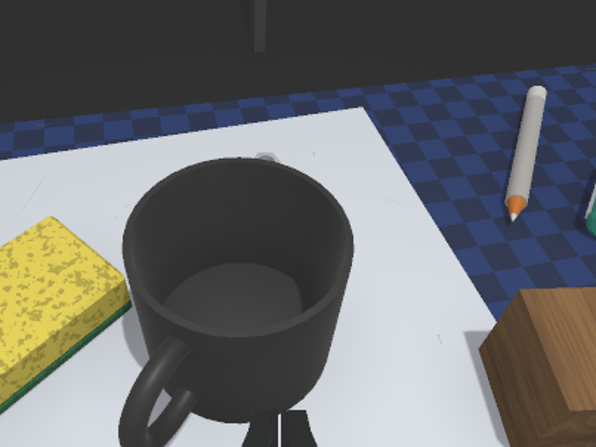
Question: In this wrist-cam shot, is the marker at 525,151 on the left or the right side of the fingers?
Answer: right

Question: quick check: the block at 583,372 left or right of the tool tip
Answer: right

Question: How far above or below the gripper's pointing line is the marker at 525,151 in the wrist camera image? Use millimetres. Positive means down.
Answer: -27

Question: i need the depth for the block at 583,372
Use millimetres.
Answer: 217

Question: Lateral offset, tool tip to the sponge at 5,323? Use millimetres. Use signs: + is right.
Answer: -121

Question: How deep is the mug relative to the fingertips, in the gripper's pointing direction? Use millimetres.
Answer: 180

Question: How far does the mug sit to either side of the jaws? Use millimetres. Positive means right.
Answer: -26

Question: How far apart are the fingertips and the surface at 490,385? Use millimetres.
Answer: 187

